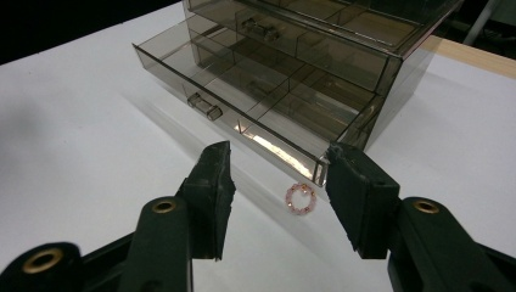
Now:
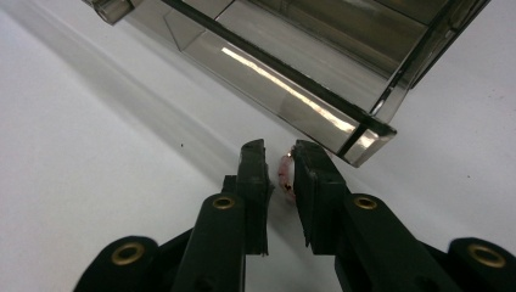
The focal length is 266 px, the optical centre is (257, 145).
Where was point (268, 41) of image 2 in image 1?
[281, 131]
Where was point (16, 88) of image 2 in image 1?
[143, 148]
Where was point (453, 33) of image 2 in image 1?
[367, 131]
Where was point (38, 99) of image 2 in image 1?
[155, 154]
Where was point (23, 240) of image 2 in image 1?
hidden
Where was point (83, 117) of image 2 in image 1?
[179, 164]
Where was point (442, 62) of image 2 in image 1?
[378, 145]
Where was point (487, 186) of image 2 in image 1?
hidden
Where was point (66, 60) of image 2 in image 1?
[170, 135]
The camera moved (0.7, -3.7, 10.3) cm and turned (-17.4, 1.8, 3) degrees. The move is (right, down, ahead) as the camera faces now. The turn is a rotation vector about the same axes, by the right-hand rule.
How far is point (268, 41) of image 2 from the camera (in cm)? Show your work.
In image 1: (281, 131)
Lens distortion: small
Corrected for the turn = (281, 131) rotated by (17.4, -1.8, -3) degrees = (271, 45)
Disparity in y = 45 - 41 = 4 px, too small to triangulate
Estimated depth ≈ 14.6 cm
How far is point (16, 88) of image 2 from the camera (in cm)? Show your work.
In image 1: (143, 148)
Lens distortion: small
Corrected for the turn = (143, 148) rotated by (17.4, -1.8, -3) degrees = (126, 71)
Disparity in x = 126 - 16 = 110 px
Pixels from centre = 126 - 257 = -131 px
Depth = (focal length × move right - pixels from centre × move ahead) / disparity = (266 × 0.7 - (-131) × 10.3) / 110 = (186.2 - (-1349.3)) / 110 = 1535.5 / 110 = 14.0 cm
